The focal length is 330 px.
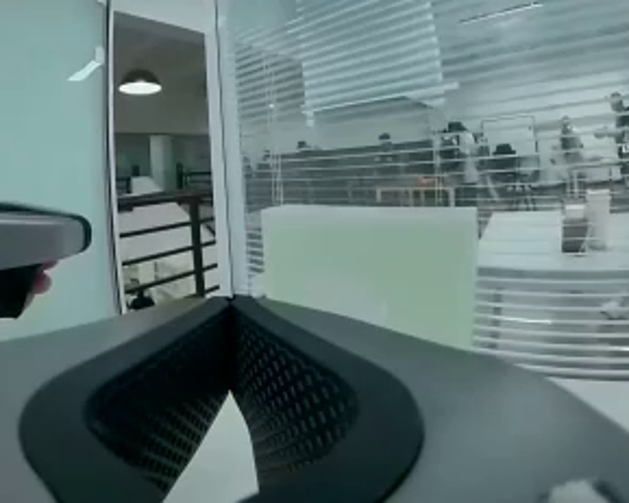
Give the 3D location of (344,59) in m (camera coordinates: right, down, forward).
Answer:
(0.076, -0.373, 0.587)

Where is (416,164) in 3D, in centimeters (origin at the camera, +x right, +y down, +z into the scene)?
(18.9, -14.8, 58.8)

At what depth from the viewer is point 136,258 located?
70.88 inches

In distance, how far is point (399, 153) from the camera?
1.963 ft

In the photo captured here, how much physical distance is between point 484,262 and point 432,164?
190mm

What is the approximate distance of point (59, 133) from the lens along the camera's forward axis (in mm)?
1100

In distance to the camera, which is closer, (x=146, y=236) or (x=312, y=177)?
(x=312, y=177)

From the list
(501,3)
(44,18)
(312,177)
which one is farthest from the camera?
(44,18)

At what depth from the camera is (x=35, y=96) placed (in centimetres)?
96.5

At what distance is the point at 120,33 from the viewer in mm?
1312

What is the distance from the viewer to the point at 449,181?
566mm

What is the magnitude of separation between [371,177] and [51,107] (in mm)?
1380

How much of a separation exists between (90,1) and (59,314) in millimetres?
1542

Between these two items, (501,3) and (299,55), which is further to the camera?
(299,55)

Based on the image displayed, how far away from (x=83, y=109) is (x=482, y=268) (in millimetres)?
1593

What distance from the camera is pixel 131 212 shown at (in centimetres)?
167.7

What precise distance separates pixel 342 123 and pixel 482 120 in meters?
0.266

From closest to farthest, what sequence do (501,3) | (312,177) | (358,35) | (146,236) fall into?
(501,3) < (358,35) < (312,177) < (146,236)

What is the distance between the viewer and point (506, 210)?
52.8 cm

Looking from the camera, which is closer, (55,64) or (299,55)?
(299,55)

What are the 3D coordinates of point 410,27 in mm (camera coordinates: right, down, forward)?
(192, -382, 499)

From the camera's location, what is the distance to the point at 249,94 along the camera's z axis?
29.11 inches

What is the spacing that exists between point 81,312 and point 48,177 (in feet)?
2.144
